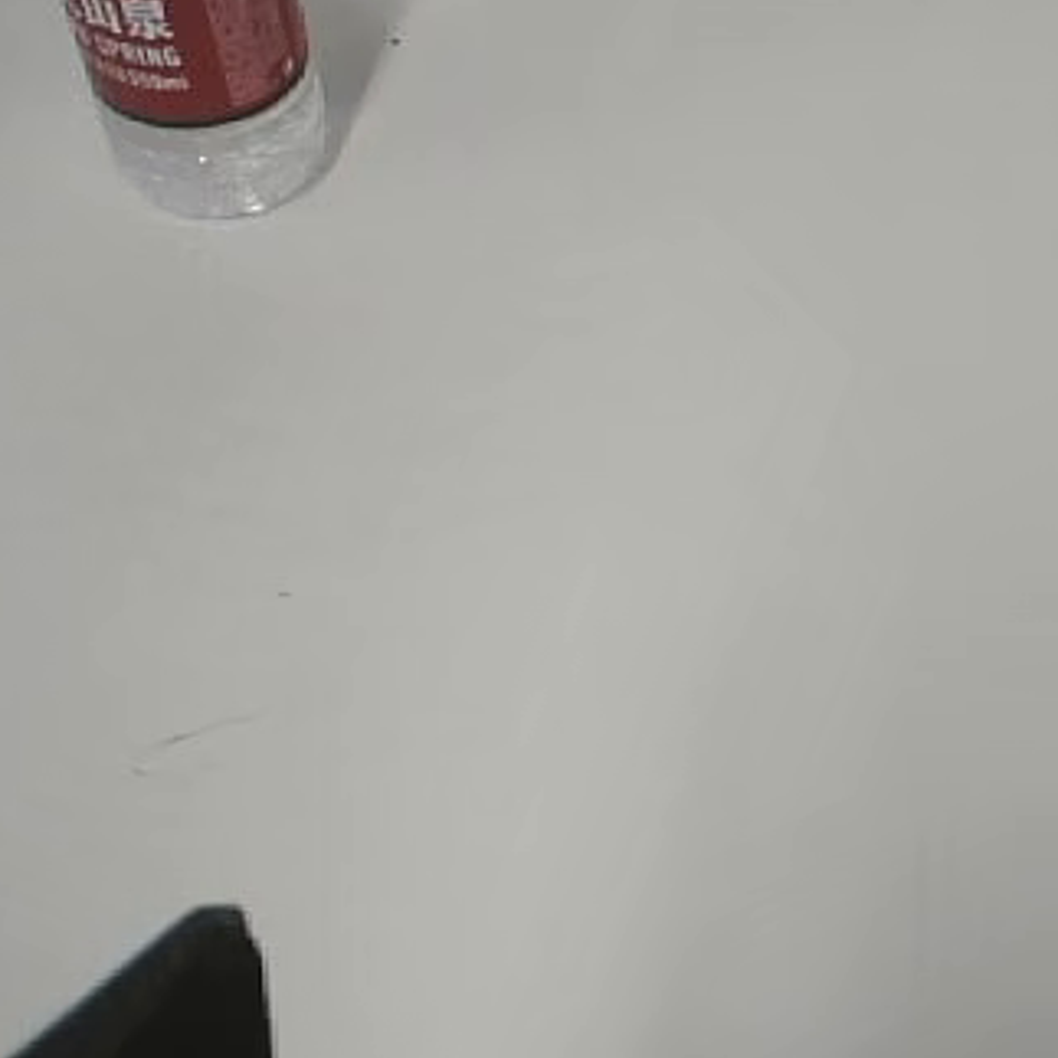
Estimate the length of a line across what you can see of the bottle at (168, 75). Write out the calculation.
Physical span ≈ 5.8 cm
Opposite edges: (95, 93), (305, 42)
Span in the image = √((305 − 95)² + (93 − 42)²) = 216 px
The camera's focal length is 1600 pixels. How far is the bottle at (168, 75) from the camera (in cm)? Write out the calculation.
Distance = focal length × physical span / span in the image = 1600 × 5.8 / 216 = 43.0 cm
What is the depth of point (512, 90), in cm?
50.3
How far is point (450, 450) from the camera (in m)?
0.423
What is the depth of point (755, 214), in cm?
47.4
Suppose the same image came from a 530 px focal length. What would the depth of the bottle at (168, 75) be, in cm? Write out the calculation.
Distance = focal length × physical span / span in the image = 530 × 5.8 / 216 = 14.2 cm
